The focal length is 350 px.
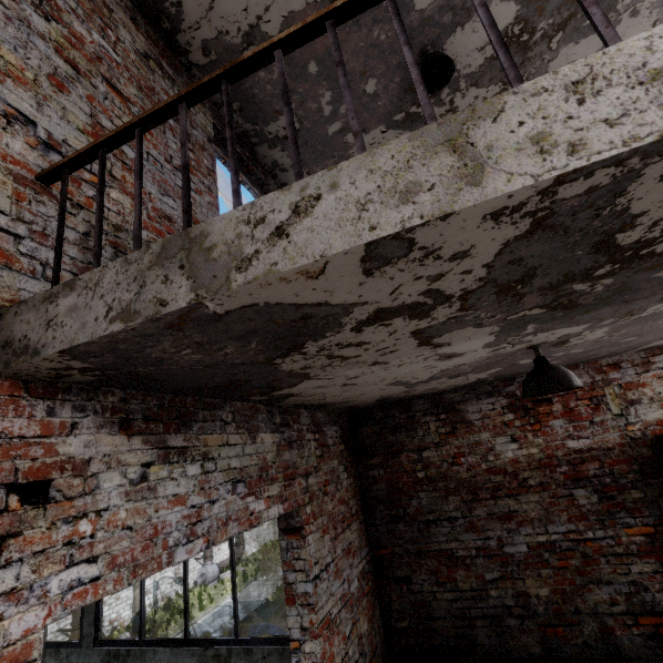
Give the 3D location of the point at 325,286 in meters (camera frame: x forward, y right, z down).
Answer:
(1.23, -0.02, -0.16)

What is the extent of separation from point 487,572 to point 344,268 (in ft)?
16.9

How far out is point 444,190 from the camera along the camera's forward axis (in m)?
0.96

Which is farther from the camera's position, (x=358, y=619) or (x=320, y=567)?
(x=358, y=619)

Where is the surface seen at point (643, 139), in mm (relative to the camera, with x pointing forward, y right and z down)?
(809, 718, -443)

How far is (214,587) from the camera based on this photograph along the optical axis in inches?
959

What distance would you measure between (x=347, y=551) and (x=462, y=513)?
5.46 ft

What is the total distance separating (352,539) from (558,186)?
15.7ft

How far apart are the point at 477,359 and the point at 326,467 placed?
2372mm

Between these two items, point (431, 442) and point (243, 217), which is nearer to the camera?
point (243, 217)

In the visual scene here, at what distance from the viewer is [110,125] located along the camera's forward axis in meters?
2.52

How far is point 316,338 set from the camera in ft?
5.82

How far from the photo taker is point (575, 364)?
4.69 meters

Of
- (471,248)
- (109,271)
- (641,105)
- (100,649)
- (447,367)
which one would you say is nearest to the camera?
(641,105)

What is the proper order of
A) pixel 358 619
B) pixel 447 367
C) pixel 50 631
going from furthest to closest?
pixel 50 631 > pixel 358 619 > pixel 447 367

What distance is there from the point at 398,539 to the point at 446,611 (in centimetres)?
97

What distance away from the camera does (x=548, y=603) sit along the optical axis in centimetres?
429

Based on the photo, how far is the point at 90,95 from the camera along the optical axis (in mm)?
2421

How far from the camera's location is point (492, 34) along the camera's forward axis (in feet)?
3.71

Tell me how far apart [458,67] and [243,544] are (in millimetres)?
33978

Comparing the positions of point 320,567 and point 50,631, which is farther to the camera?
point 50,631

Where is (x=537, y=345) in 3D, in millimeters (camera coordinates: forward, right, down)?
(2830, 1643, 109)

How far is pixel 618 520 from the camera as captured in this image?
13.9 feet
